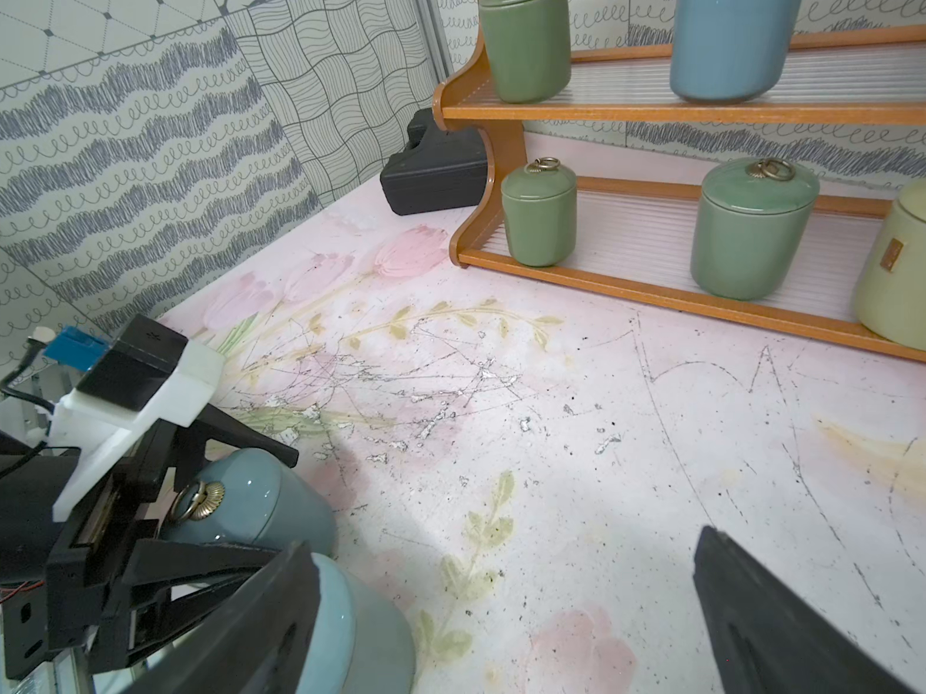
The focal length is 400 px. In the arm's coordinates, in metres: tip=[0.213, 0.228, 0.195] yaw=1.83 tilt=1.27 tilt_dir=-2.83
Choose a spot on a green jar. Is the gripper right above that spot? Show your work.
Green jar: at (522, 16)
Spot straight below the gripper: (561, 682)
Gap right in the picture ≈ 0.020 m, after correcting for the viewing angle (in raw pixels, the point is left of the landing spot)
Gap up in the picture ≈ 0.357 m
Picture right, in the arm's axes = (cos(yaw), sin(yaw)) = (cos(1.83), sin(1.83)) = (-0.256, 0.967)
Picture up, in the arm's axes = (-sin(yaw), cos(yaw)) = (-0.967, -0.256)
Move = gap right × picture right + gap up × picture up = 0.020 × (-0.256, 0.967) + 0.357 × (-0.967, -0.256) = (-0.350, -0.072) m
Goal = tip + move = (0.213, 0.228) + (-0.350, -0.072) = (-0.137, 0.156) m
Distance to move = √((-0.350)² + (-0.072)²) = 0.357 m
Lined up (within 0.02 m)? 0.357 ≥ 0.02, so no
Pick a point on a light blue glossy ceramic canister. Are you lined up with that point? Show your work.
Light blue glossy ceramic canister: at (734, 26)
Spot straight below the gripper: (561, 682)
Gap right in the picture ≈ 0.150 m
Gap up in the picture ≈ 0.272 m
Picture right, in the arm's axes = (cos(yaw), sin(yaw)) = (cos(1.83), sin(1.83)) = (-0.256, 0.967)
Picture up, in the arm's axes = (-sin(yaw), cos(yaw)) = (-0.967, -0.256)
Move = gap right × picture right + gap up × picture up = 0.150 × (-0.256, 0.967) + 0.272 × (-0.967, -0.256) = (-0.301, 0.075) m
Goal = tip + move = (0.213, 0.228) + (-0.301, 0.075) = (-0.088, 0.303) m
Distance to move = √((-0.301)² + 0.075²) = 0.310 m
Lined up (within 0.02 m)? 0.310 ≥ 0.02, so no
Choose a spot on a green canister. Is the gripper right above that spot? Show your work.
Green canister: at (758, 195)
Spot straight below the gripper: (561, 682)
Gap right in the picture ≈ 0.177 m
Gap up in the picture ≈ 0.245 m
Picture right, in the arm's axes = (cos(yaw), sin(yaw)) = (cos(1.83), sin(1.83)) = (-0.256, 0.967)
Picture up, in the arm's axes = (-sin(yaw), cos(yaw)) = (-0.967, -0.256)
Move = gap right × picture right + gap up × picture up = 0.177 × (-0.256, 0.967) + 0.245 × (-0.967, -0.256) = (-0.282, 0.108) m
Goal = tip + move = (0.213, 0.228) + (-0.282, 0.108) = (-0.069, 0.336) m
Distance to move = √((-0.282)² + 0.108²) = 0.302 m
Lined up (within 0.02 m)? 0.302 ≥ 0.02, so no
